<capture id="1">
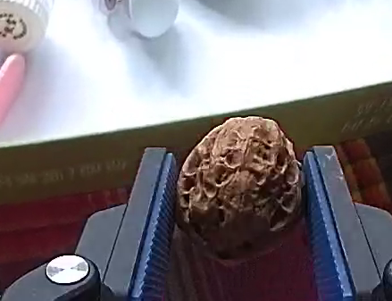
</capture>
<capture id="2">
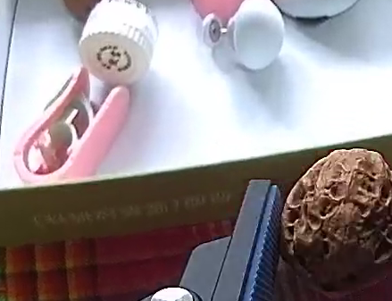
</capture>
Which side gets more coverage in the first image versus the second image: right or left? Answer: right
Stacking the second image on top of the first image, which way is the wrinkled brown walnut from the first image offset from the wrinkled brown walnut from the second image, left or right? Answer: left
